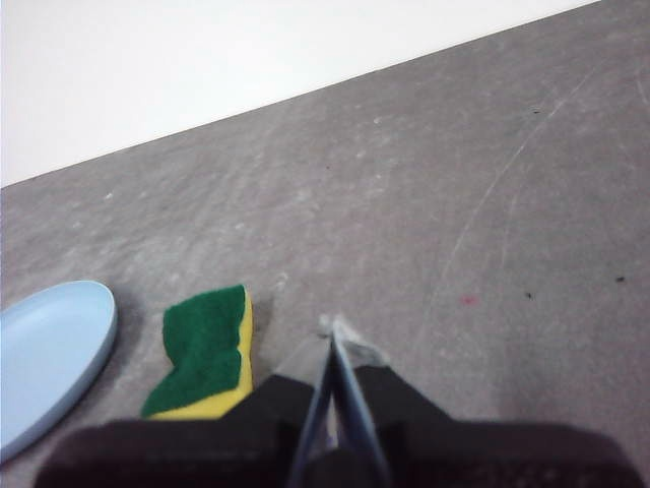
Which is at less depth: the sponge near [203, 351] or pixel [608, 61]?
sponge near [203, 351]
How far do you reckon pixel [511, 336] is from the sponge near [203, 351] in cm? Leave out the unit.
19.7
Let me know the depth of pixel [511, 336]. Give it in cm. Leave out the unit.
27.5
